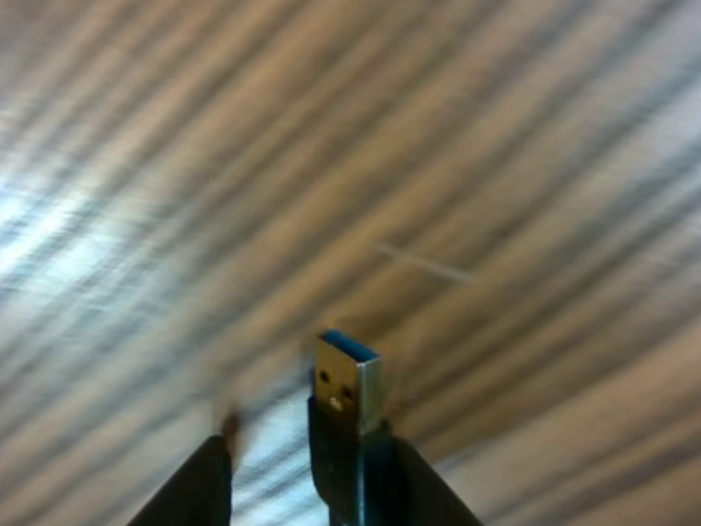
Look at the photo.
Operator: Which has more distance from the camera: the spot at pixel column 407, row 9 or the spot at pixel column 187, row 403?
(a) the spot at pixel column 187, row 403
(b) the spot at pixel column 407, row 9
Robot: (a) the spot at pixel column 187, row 403
Operator: How far away does the spot at pixel column 361, row 33 sit from the point where this was shot?
(a) 32.7 cm
(b) 15.4 cm
(c) 7.2 cm
Robot: (c) 7.2 cm
Operator: Would the spot at pixel column 54, row 464 be more than 6 cm from the camera in this shot?
(a) Yes
(b) No
Robot: (a) Yes
Operator: Looking at this photo, what's the depth of the spot at pixel column 428, row 72?
(a) 7.4 cm
(b) 4.6 cm
(c) 11.9 cm
(d) 2.9 cm
Robot: (a) 7.4 cm
